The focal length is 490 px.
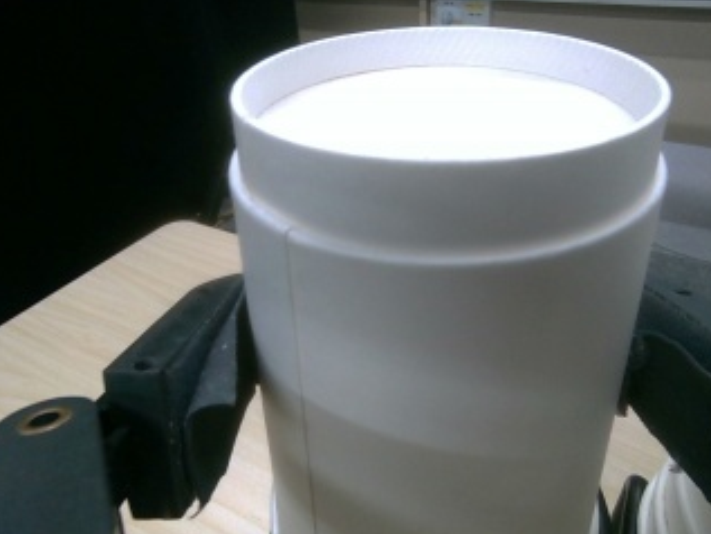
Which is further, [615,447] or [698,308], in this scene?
[615,447]

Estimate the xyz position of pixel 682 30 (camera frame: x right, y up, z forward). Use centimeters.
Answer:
(85.0, 61.5, 120.0)

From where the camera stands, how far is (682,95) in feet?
4.169

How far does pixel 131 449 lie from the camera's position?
0.223 ft

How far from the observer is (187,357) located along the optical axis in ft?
0.235

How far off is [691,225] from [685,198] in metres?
0.190

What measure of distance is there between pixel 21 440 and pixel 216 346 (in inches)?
1.07

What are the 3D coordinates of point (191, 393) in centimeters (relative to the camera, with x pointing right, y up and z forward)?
(-2.3, -1.8, 7.2)

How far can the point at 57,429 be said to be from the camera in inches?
2.45

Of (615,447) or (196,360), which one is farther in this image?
(615,447)

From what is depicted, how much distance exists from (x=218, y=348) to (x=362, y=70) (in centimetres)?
5.5

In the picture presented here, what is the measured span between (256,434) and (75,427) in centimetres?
27.7

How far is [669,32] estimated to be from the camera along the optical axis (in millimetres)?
1217

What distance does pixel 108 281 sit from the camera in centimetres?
47.9

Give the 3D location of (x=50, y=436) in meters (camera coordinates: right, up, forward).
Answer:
(-0.037, -0.020, 0.061)

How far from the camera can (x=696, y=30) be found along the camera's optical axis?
118.4 cm

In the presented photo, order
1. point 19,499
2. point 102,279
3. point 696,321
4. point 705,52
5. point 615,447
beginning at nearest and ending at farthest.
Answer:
point 19,499 < point 696,321 < point 615,447 < point 102,279 < point 705,52

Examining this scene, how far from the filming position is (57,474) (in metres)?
0.055

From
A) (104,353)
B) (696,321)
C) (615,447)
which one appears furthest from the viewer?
(104,353)

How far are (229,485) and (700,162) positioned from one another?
2311 mm

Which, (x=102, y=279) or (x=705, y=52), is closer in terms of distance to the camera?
(x=102, y=279)

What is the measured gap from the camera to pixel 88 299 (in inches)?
18.05

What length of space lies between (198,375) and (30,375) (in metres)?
0.392
